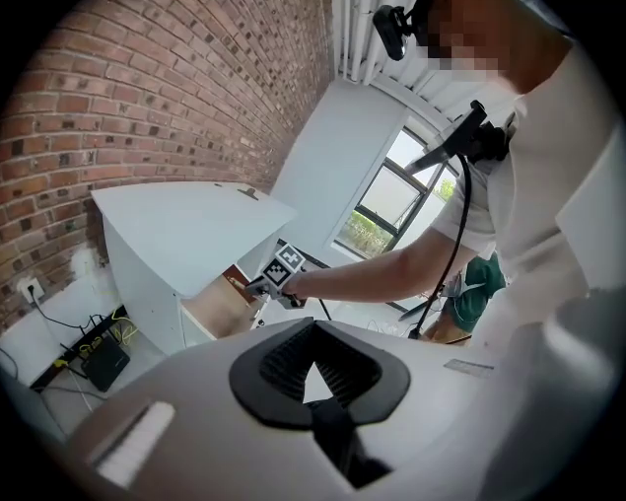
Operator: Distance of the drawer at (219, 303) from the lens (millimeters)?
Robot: Approximately 529 mm.
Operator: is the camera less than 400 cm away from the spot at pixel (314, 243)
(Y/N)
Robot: Y.
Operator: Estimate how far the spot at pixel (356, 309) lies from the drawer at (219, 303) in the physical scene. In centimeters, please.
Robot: Just about 205.8 cm.
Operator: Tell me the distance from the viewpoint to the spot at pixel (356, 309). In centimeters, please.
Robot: Somewhere near 216.2 cm.
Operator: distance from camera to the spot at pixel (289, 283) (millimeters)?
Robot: Looks like 349 mm.
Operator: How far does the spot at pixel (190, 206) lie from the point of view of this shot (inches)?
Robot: 19.8 in from the camera.
